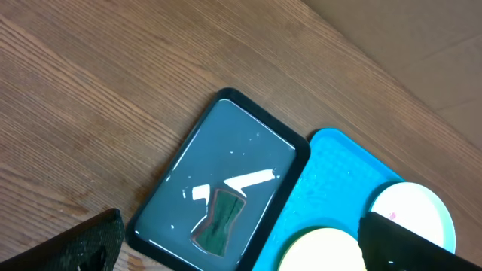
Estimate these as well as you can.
Forward gap along the gripper's axis between gripper tips and the cyan plate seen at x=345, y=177? No need to be exact. Use a full sentence.
Looking down the gripper's axis, the fingertips are behind the cyan plate by 32 cm.
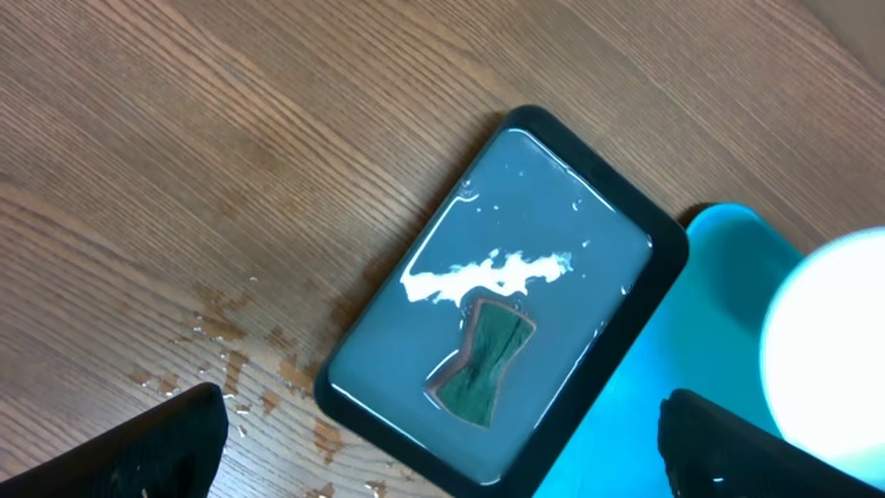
Forward gap along the gripper's axis between gripper tips and the turquoise tray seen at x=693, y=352? No need to be exact. Use a full sentence.
Looking down the gripper's axis, the fingertips are behind the turquoise tray by 25 cm.
